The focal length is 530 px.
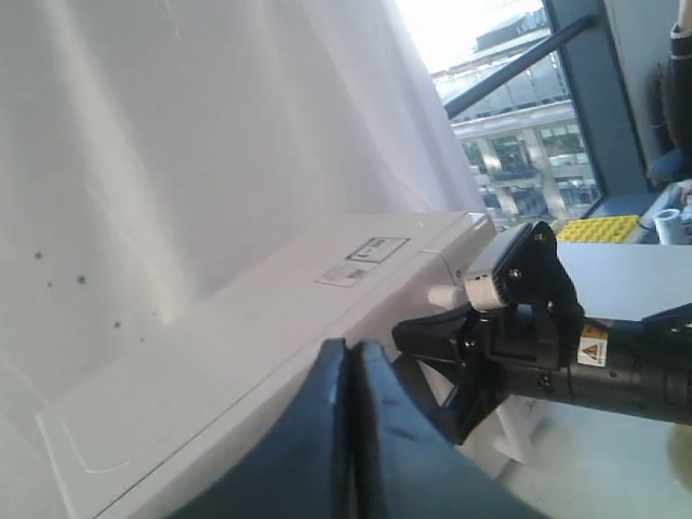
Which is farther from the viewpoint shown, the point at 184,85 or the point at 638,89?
the point at 638,89

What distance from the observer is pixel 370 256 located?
0.539 metres

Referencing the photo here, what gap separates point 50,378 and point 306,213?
39.3 centimetres

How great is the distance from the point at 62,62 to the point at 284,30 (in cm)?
31.5

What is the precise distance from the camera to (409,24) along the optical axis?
0.908 m

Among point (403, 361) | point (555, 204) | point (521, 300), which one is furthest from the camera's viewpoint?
point (555, 204)

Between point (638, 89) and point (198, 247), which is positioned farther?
point (638, 89)

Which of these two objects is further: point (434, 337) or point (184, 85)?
point (184, 85)

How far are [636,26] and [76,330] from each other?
1.958 m

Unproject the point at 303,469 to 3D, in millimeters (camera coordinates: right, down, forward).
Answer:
(-5, 30, 69)

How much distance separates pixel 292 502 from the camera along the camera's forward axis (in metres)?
0.061

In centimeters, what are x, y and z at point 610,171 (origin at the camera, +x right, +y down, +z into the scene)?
(99.6, -24.0, 200.7)

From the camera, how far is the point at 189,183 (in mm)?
703

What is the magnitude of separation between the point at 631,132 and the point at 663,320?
5.947ft

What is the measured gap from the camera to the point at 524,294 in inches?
13.40

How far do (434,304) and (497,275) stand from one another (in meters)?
0.127

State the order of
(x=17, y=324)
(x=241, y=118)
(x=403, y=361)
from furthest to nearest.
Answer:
(x=241, y=118)
(x=17, y=324)
(x=403, y=361)

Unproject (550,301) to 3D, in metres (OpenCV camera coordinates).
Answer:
(0.134, 0.043, 0.347)

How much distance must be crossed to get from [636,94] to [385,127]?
4.533ft

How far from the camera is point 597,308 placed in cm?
70.8

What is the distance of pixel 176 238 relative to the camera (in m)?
0.691

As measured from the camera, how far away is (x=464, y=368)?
36.7 cm

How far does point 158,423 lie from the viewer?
42.5cm
